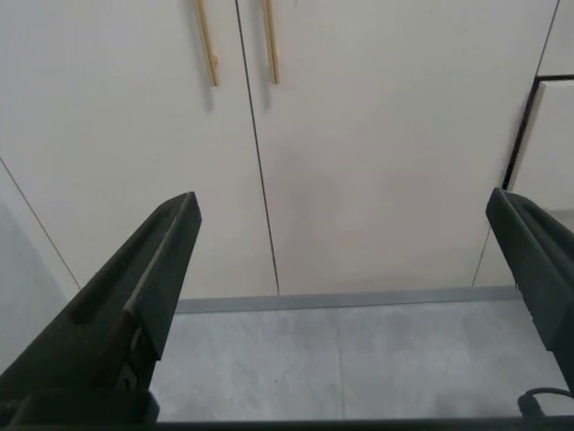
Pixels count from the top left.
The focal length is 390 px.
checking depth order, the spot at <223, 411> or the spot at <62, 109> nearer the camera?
the spot at <62, 109>

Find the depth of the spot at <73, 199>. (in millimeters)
694 mm

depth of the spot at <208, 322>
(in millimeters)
929 mm

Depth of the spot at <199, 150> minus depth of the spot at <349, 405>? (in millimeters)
-118 mm

